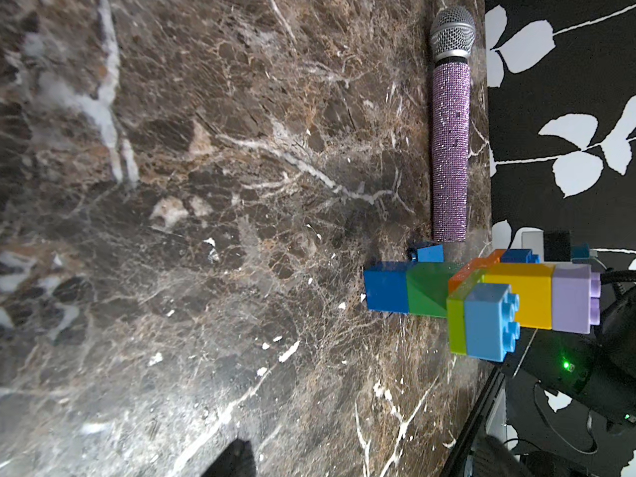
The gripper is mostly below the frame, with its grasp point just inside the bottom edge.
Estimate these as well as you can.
gripper has to go left to reach the light blue block seen at [492, 306]? Yes or no?
no
I need to center on the yellow brick seen at [528, 279]. Shift left or right? Tell me briefly.
Right.
If the gripper moves 4.2 centimetres in the direction it points, is it still short of the light blue block seen at [492, 306], or not? Yes or no?
yes
Report the distance the glittery microphone seen at [452, 30] lies ahead of the fingertips along the gripper's heading. (in cm) Tell me briefly.
About 35.8 centimetres, forward only.
Robot, how far forward along the gripper's pointing direction is the yellow brick seen at [528, 279] from your fingertips? (in cm) Tell me briefly.
Close to 11.7 centimetres.
Q: lateral offset of the glittery microphone seen at [452, 30] from the end effector's fingertips. (in cm) Tell me briefly.
10.0 centimetres right or so.
To have my jaws aim straight at the glittery microphone seen at [452, 30], which way in my camera view: up or down? Tell me briefly.
Looks like up.
